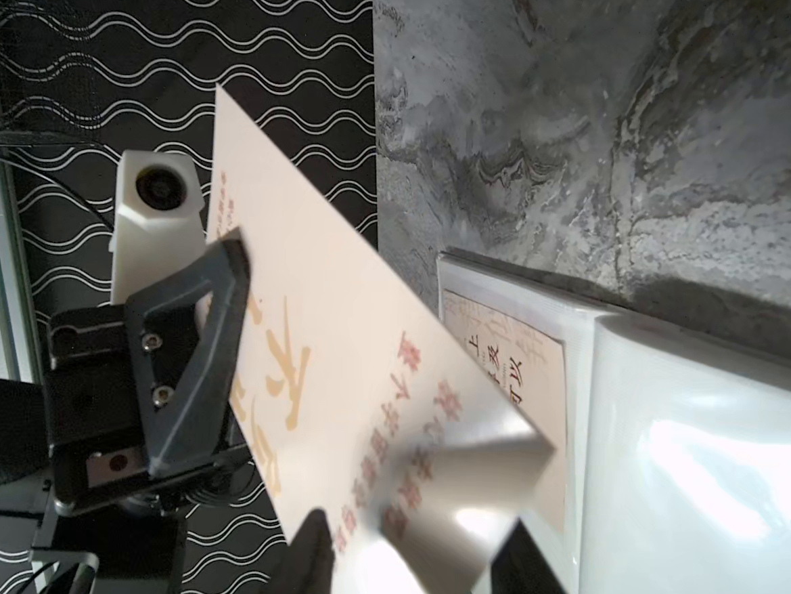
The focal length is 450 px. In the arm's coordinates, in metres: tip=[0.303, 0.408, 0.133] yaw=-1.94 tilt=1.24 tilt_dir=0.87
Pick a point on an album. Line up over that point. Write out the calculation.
Album: at (767, 513)
Spot straight below the gripper: (416, 537)
Offset right in the image ≈ 0.005 m
Offset up in the image ≈ -0.015 m, after correcting for the viewing angle (in raw pixels, the point is above the landing spot)
Image right, in the arm's axes = (cos(yaw), sin(yaw)) = (cos(-1.94), sin(-1.94)) = (-0.361, -0.933)
Image up, in the arm's axes = (-sin(yaw), cos(yaw)) = (0.933, -0.361)
Move = offset right × image right + offset up × image up = 0.005 × (-0.361, -0.933) + (-0.015) × (0.933, -0.361) = (-0.016, 0.001) m
Target = tip + move = (0.303, 0.408) + (-0.016, 0.001) = (0.287, 0.409) m
Distance to move = √((-0.016)² + 0.001²) = 0.016 m
Already lined up (within 0.02 m)? 0.016 < 0.02, so yes
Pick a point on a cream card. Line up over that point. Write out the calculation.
Cream card: at (346, 338)
Spot straight below the gripper: (416, 537)
Offset right in the image ≈ -0.016 m
Offset up in the image ≈ 0.037 m
Image right, in the arm's axes = (cos(yaw), sin(yaw)) = (cos(-1.94), sin(-1.94)) = (-0.361, -0.933)
Image up, in the arm's axes = (-sin(yaw), cos(yaw)) = (0.933, -0.361)
Move = offset right × image right + offset up × image up = -0.016 × (-0.361, -0.933) + 0.037 × (0.933, -0.361) = (0.040, 0.002) m
Target = tip + move = (0.303, 0.408) + (0.040, 0.002) = (0.343, 0.410) m
Distance to move = √(0.040² + 0.002²) = 0.040 m
Already lined up (within 0.02 m)? 0.040 ≥ 0.02, so no
